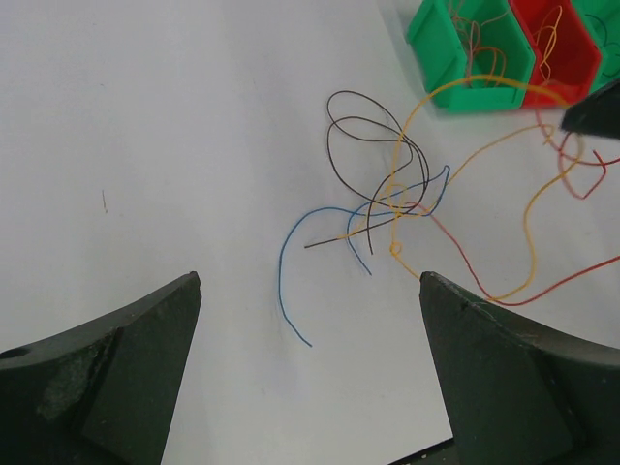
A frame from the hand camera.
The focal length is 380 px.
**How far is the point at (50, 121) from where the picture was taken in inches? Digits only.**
15.6

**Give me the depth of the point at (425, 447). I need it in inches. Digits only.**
14.6

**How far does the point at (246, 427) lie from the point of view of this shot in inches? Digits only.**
13.4

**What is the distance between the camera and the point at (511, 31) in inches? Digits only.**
20.5

